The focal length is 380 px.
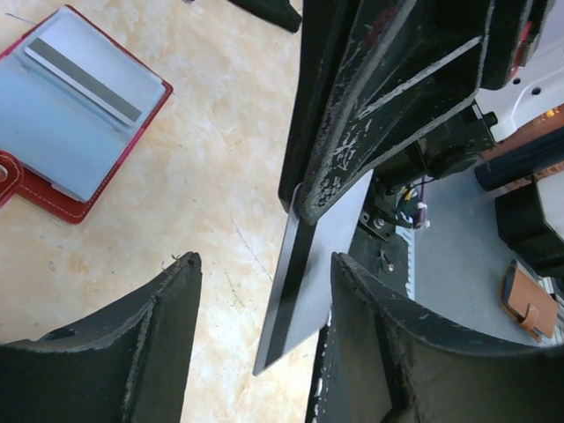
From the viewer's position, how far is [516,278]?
24.49 inches

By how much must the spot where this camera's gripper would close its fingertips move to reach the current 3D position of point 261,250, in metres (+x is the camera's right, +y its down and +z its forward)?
(-0.012, 0.016, 0.190)

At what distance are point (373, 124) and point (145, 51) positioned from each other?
0.286 m

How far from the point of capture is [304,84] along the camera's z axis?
4.54 inches

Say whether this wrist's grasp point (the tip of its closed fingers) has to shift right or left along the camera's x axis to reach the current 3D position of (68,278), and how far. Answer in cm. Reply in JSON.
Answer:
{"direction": "left", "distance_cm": 12.5}

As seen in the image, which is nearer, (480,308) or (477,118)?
(477,118)

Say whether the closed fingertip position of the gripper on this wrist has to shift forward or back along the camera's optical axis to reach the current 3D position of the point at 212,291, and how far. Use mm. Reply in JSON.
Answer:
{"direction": "forward", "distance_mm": 143}

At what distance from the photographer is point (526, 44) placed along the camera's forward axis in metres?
0.130

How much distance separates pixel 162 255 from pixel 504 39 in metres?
0.237

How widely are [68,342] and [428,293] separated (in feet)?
1.594

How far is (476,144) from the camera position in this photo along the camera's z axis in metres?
0.400

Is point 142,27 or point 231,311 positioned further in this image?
point 142,27

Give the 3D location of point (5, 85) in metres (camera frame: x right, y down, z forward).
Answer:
(-0.178, -0.081, 0.235)

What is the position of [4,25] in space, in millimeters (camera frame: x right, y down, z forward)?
(-199, -133, 260)

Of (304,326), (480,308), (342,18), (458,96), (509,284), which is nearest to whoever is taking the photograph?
(342,18)

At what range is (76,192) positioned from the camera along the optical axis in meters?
0.235

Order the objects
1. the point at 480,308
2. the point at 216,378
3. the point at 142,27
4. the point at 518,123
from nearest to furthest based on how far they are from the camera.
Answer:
the point at 216,378 → the point at 142,27 → the point at 518,123 → the point at 480,308

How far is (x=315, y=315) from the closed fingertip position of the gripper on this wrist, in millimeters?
43

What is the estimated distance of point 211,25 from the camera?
0.414 m

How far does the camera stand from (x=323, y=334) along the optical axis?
0.348 metres

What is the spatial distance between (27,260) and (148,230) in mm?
80

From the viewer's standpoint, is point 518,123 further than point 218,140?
Yes

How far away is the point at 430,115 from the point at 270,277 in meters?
0.226

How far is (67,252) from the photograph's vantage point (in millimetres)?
233

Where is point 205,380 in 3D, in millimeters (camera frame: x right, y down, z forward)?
(-53, 117, 261)

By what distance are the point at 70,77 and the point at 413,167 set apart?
1.195 feet

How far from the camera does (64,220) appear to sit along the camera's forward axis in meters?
0.237
